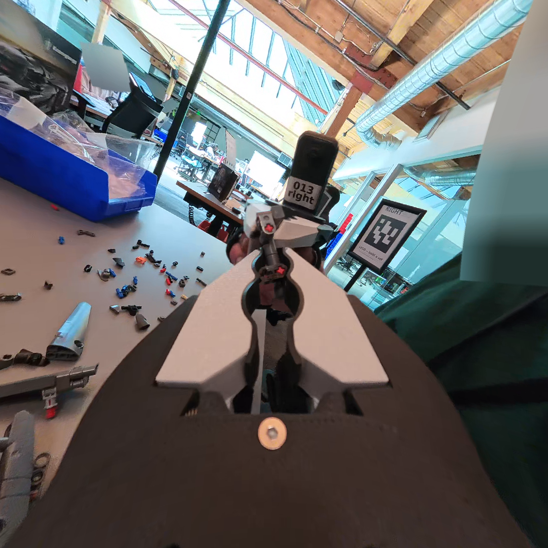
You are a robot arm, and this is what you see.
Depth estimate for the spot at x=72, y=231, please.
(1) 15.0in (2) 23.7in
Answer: 1
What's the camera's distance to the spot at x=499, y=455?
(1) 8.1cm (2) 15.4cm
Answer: 2
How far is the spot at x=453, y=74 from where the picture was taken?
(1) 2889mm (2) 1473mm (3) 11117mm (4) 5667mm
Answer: 1
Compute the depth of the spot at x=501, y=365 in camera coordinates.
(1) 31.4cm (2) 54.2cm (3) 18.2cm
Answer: 3
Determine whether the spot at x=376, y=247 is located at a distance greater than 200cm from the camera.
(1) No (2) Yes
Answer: 1
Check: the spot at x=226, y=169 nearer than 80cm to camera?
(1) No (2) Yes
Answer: 1
